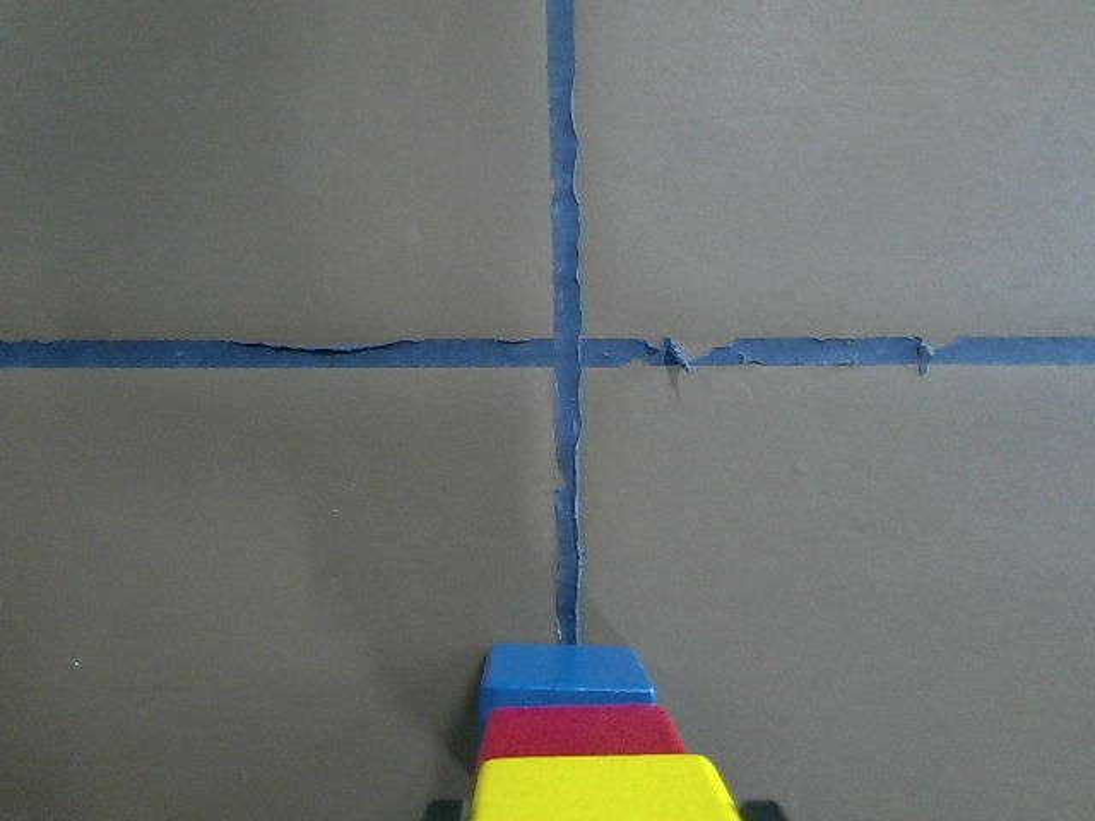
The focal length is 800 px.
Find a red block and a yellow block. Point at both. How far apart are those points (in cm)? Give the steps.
Red block: at (606, 727), depth: about 19.8 cm
Yellow block: at (565, 787), depth: about 16.1 cm
Gap across the image: about 1.1 cm
Depth gap = 19.8 - 16.1 = 3.7 cm
Straight-line distance = sqrt(gap across the image^2 + depth gap^2) = sqrt(1.1^2 + 3.7^2) = 3.9 cm
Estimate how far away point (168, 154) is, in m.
0.281
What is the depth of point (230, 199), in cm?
28.0
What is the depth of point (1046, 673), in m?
0.275
